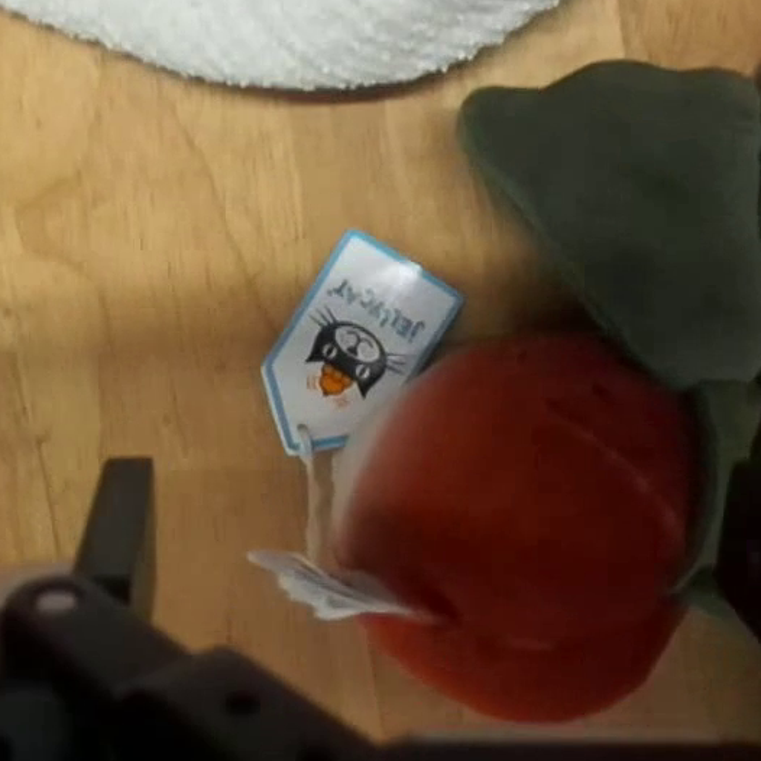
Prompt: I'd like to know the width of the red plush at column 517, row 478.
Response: 6.2 centimeters

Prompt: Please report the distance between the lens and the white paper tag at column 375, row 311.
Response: 24.9 centimeters

